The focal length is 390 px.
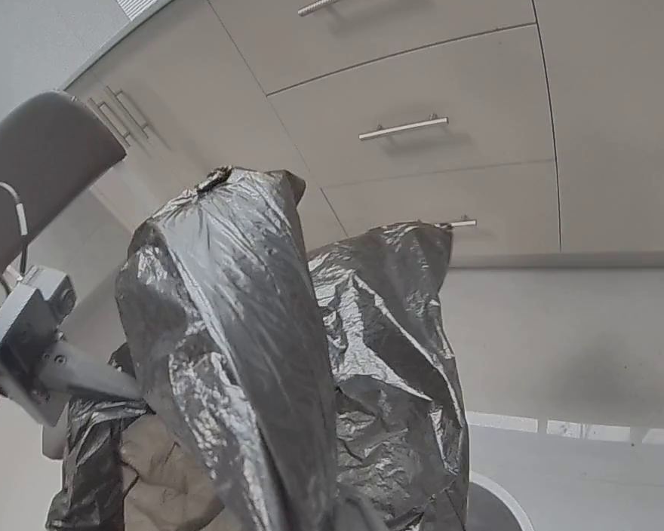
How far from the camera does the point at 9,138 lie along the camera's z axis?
558 millimetres

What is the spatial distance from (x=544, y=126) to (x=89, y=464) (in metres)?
0.65

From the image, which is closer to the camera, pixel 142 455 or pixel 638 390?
pixel 142 455

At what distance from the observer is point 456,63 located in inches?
19.87

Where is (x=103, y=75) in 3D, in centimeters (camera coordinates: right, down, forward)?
(-48.7, -41.6, 71.7)

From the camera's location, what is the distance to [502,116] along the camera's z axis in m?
0.54

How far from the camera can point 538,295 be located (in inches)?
31.14

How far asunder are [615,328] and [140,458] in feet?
2.67

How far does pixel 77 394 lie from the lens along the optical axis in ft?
0.65

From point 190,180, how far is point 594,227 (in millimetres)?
878

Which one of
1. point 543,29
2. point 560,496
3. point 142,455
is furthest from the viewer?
point 560,496

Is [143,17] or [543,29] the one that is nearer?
[543,29]

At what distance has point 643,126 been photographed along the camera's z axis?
0.46 meters

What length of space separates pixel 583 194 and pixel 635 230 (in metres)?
0.13

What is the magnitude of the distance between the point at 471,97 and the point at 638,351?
55.3cm

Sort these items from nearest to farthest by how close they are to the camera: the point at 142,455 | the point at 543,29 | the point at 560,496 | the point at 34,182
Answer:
the point at 142,455, the point at 543,29, the point at 560,496, the point at 34,182

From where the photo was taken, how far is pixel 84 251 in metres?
1.15

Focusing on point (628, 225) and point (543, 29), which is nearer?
point (543, 29)

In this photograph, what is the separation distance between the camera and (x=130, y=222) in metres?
1.19

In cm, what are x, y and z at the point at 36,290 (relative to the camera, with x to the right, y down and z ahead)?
(-17.0, 1.3, 19.0)

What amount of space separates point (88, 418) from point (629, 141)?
0.70 m

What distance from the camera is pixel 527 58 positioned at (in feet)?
1.51

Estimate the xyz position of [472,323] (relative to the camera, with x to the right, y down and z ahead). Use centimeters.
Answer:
(30.8, 12.5, 82.1)
